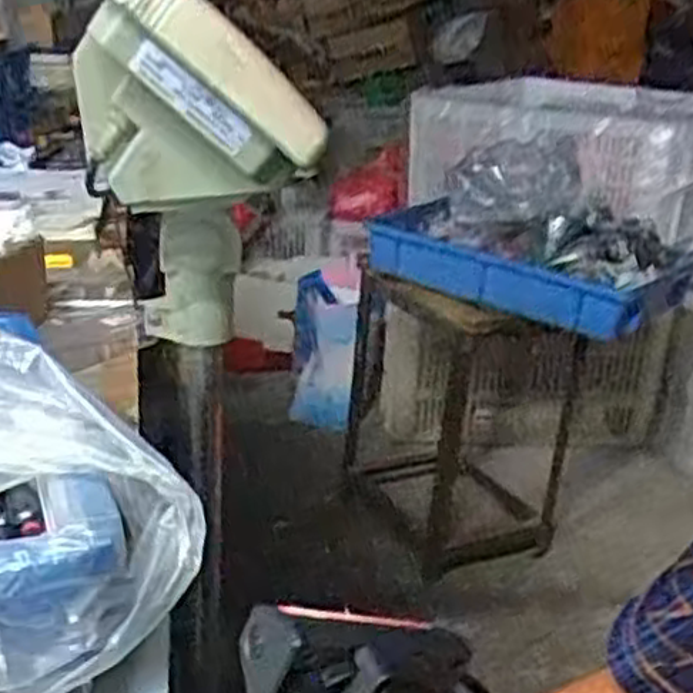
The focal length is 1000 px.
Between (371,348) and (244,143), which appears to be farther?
(371,348)

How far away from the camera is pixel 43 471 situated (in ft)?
1.32

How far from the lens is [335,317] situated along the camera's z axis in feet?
6.86

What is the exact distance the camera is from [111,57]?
573 mm

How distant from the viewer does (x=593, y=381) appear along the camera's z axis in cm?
206.2

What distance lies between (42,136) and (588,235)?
0.89 metres

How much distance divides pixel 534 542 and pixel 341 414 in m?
0.51

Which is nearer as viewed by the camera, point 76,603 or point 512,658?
point 76,603

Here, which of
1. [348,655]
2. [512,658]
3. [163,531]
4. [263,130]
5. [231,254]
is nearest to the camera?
[348,655]

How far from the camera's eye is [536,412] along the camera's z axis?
81.56 inches

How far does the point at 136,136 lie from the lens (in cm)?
61.2

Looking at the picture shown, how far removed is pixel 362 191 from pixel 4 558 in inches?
89.35

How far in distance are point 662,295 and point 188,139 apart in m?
1.00

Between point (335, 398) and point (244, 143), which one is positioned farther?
point (335, 398)

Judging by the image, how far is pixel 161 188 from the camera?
623 millimetres

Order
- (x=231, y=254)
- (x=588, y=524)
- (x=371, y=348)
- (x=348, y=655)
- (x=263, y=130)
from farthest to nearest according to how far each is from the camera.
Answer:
(x=371, y=348) → (x=588, y=524) → (x=231, y=254) → (x=263, y=130) → (x=348, y=655)

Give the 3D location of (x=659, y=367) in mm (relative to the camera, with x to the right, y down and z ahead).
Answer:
(598, 46, 2000)

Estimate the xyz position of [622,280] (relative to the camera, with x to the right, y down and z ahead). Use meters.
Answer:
(0.363, -0.083, 1.390)

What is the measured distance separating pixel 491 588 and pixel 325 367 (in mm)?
630

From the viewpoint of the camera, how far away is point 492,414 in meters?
2.02

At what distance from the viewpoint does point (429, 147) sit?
1.99 metres

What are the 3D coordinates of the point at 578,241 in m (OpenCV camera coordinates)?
(0.314, -0.139, 1.436)

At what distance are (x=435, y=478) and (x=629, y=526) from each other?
375 mm
